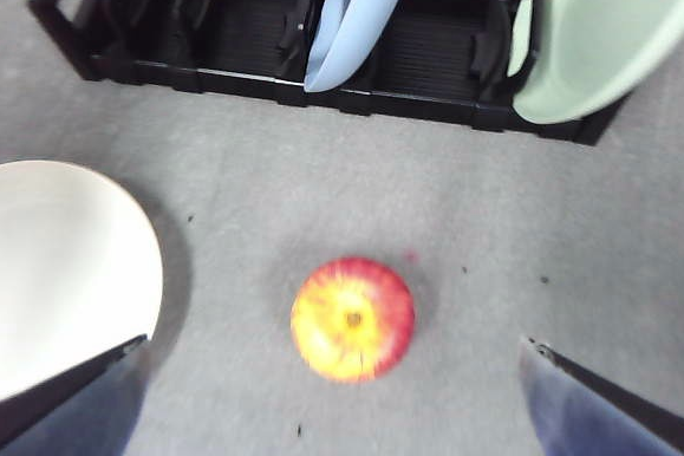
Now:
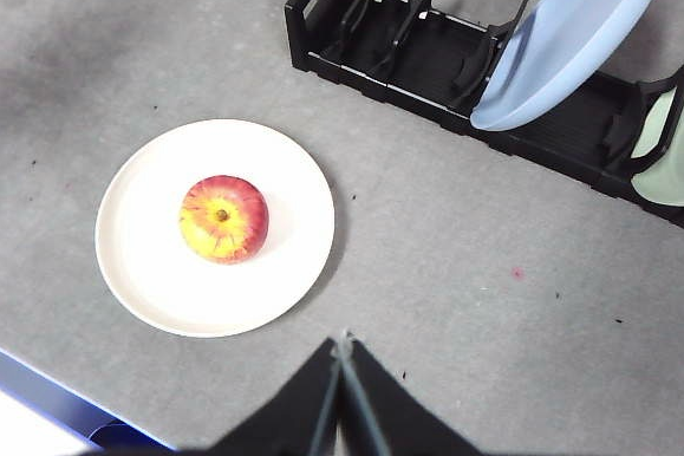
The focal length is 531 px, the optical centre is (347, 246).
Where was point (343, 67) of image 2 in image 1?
[137, 63]
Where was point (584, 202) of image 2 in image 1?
[468, 147]
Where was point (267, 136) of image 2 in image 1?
[54, 173]
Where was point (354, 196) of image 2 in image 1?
[191, 217]
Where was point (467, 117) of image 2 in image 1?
[300, 83]
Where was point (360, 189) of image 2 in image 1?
[197, 206]
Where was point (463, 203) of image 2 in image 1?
[326, 189]
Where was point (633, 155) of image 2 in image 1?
[509, 74]
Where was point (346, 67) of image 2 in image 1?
[141, 62]
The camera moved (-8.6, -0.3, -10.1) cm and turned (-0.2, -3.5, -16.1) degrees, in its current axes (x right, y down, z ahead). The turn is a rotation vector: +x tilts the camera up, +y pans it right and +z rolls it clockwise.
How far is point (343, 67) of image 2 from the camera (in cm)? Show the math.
Same point in image 1: (137, 63)
Lens distortion: small
Without the rotation = (137, 63) rotated by (0.2, 3.5, 16.1) degrees = (231, 19)
Shift in x = 231 - 343 = -112 px
Pixels from centre = 231 - 347 = -116 px
Depth = (focal length · move right - pixels from centre · move ahead) / shift = (531 · (-8.6) - (-116) · (-10.1)) / (-112) = (-4566.6 - 1171.6) / (-112) = -5738.2 / (-112) = 51.2 cm
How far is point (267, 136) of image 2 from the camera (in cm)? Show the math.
Same point in image 1: (54, 173)
Lens distortion: small
Without the rotation = (54, 173) rotated by (0.2, 3.5, 16.1) degrees = (125, 102)
Shift in x = 125 - 267 = -142 px
Pixels from centre = 125 - 347 = -222 px
Depth = (focal length · move right - pixels from centre · move ahead) / shift = (531 · (-8.6) - (-222) · (-10.1)) / (-142) = (-4566.6 - 2242.2) / (-142) = -6808.8 / (-142) = 47.9 cm
